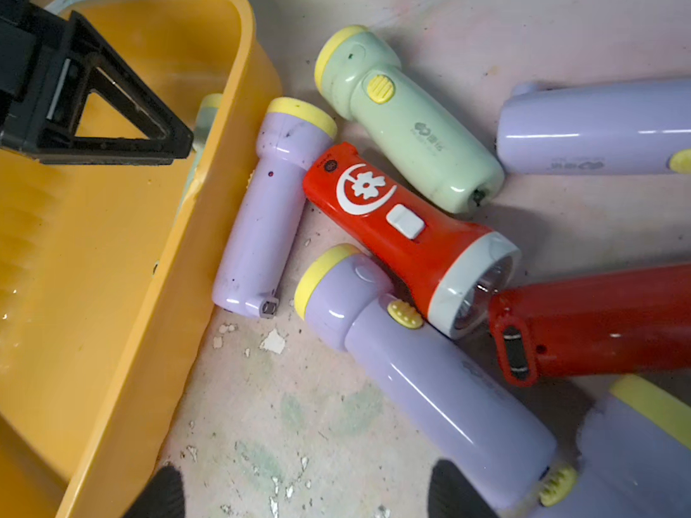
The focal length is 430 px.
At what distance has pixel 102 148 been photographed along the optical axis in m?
0.21

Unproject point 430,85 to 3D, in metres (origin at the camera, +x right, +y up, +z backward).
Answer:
(0.051, 0.100, -0.268)

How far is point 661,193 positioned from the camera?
0.696 feet

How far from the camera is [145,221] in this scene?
32.4cm

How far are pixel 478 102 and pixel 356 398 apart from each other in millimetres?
170

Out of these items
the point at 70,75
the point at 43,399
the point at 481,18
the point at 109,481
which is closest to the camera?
the point at 70,75

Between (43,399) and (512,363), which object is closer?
(512,363)

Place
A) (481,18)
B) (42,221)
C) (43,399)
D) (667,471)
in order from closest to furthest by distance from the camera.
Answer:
(667,471) → (481,18) → (43,399) → (42,221)

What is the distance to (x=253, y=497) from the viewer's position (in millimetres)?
239

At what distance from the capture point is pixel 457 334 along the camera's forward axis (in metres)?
0.20

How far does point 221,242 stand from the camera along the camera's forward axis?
24.9 centimetres

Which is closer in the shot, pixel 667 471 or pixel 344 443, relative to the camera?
pixel 667 471

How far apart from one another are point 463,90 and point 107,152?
20.4 centimetres

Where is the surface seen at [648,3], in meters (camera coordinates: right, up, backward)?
(0.154, 0.124, -0.236)

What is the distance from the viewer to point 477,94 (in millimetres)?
255

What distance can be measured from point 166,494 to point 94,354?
10.75 inches

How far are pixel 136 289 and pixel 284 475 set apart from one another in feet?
0.55

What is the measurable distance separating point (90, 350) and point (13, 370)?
95 millimetres

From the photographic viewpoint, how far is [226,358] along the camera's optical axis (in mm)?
267

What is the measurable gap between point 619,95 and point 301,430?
21.3 centimetres

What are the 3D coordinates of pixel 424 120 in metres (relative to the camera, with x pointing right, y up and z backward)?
(0.039, 0.066, -0.219)

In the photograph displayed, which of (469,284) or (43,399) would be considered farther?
(43,399)

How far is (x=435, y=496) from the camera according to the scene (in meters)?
0.09
